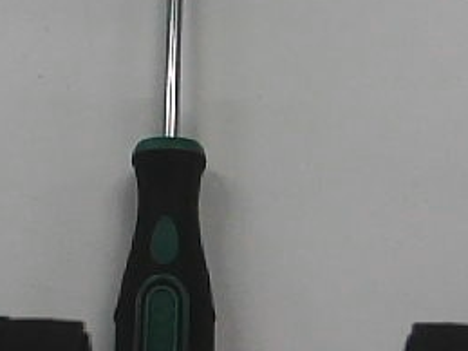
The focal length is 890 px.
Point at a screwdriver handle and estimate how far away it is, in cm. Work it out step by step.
Location: (165, 313)
Edges: (116, 312), (214, 312)
Size in pixels = 214 - 116 = 98 px
True size ≈ 3.0 cm
Distance from the camera = focal length · true size / size in pixels = 890 · 3.0 / 98 = 27.2 cm
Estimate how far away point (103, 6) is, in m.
0.337
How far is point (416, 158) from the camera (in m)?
0.312
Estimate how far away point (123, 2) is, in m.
0.337
